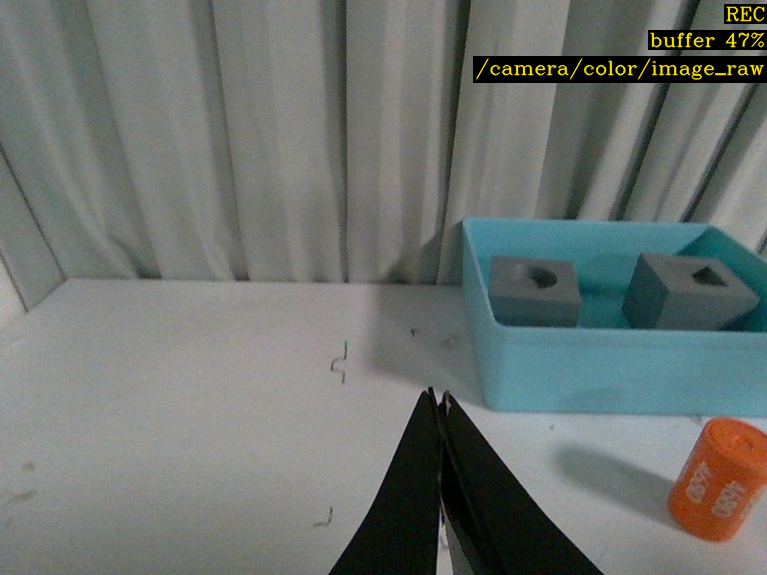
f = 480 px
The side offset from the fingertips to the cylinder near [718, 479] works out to 22.1 centimeters to the right.
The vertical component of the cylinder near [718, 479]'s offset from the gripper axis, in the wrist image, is 20.3 centimeters down.
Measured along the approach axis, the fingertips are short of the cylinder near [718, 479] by 14.0 centimeters.
